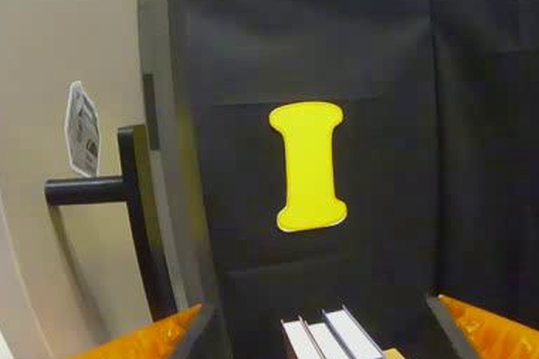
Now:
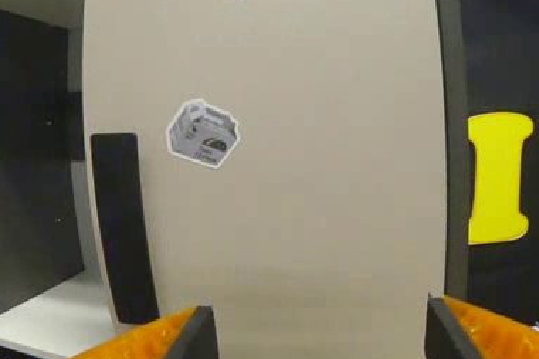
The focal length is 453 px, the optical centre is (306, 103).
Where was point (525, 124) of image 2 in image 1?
[334, 112]
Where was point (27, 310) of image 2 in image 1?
out of view
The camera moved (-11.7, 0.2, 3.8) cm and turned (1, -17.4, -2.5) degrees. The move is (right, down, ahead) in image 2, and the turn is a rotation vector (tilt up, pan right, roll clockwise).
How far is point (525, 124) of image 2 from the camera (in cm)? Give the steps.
In image 1: (334, 112)
Lens distortion: too large to triangulate
Estimated depth ≈ 87.8 cm
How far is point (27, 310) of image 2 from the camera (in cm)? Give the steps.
In image 1: out of view, so can't triangulate
Estimated depth ≈ 44.0 cm
